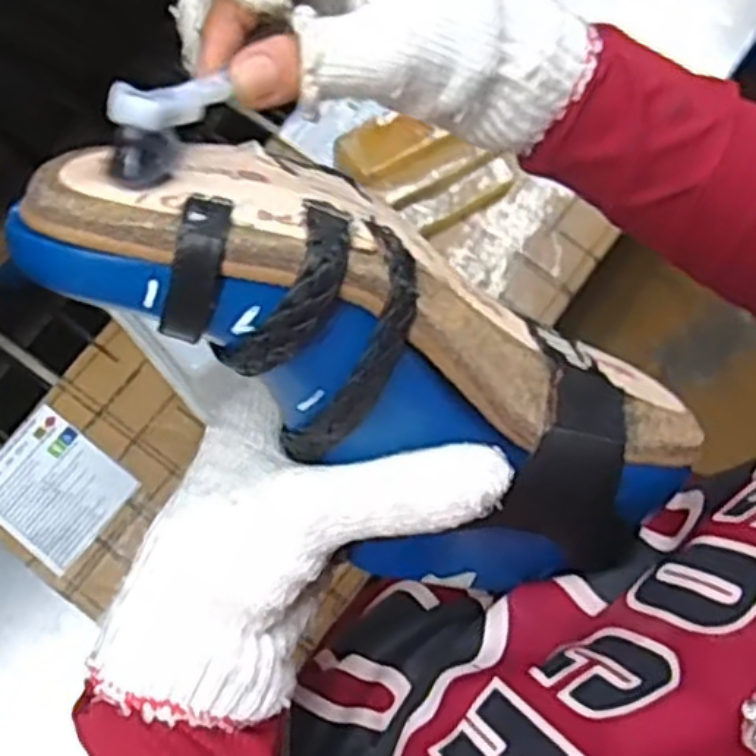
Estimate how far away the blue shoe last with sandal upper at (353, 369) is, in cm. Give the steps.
Endpoints: (40, 167), (613, 546)
True size: about 21.1 cm
Size in the image = sqrt((613 - 40)^2 + (546 - 167)^2) = 687 px
Focal length: about 910 px
Depth = focal length * true size / size in the image = 910 * 21.1 / 687 = 27.9 cm
